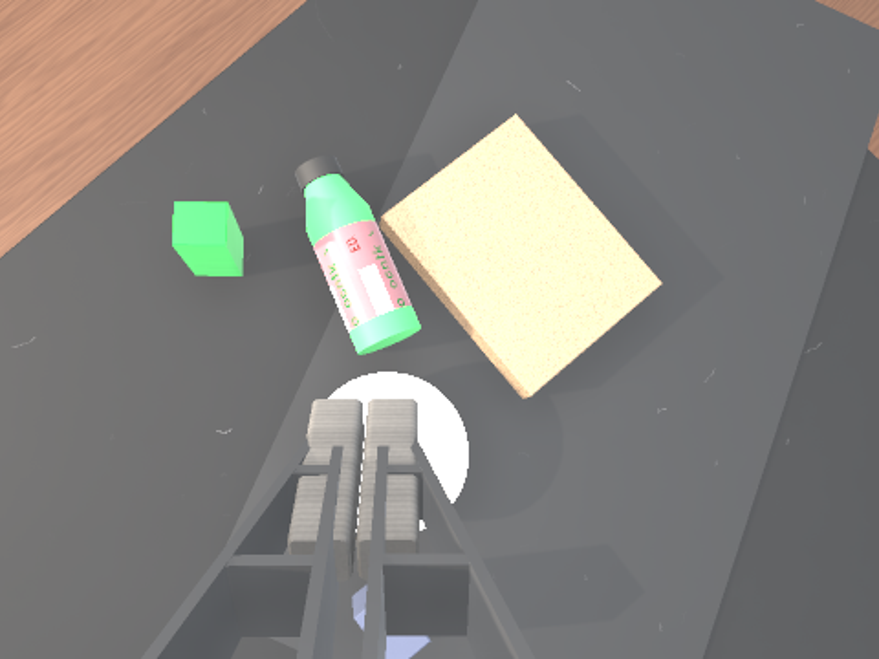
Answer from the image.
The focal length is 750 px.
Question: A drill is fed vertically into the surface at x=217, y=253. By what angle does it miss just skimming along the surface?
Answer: 1 degree.

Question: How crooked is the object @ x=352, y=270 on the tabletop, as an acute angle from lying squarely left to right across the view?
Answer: 66 degrees.

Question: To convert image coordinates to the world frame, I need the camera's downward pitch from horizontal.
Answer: 78 degrees.

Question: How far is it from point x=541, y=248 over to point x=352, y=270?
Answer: 0.130 m.

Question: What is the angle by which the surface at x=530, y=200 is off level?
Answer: 0 degrees.

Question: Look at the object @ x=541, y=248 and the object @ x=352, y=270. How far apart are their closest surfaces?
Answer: 0.005 m.

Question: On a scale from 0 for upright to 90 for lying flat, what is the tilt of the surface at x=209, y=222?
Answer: 90 degrees.

